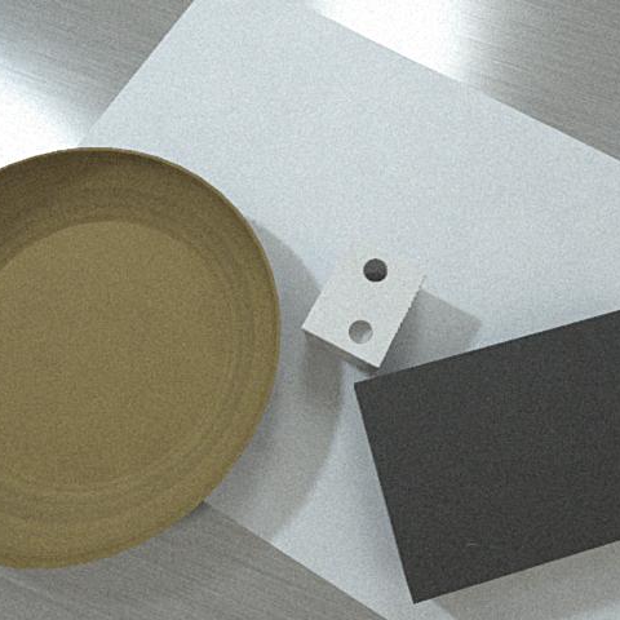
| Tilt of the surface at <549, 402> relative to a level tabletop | 0 degrees |
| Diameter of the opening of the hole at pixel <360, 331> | 0.6in |
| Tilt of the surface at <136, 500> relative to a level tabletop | 31 degrees |
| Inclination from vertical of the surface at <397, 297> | 90 degrees |
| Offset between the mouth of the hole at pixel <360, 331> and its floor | 0.3in |
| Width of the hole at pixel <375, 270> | 0.6in |
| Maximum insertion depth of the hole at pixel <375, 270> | 1.1in |
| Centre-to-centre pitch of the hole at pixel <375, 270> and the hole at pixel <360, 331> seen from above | 1.6in |
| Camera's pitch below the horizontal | 76 degrees |
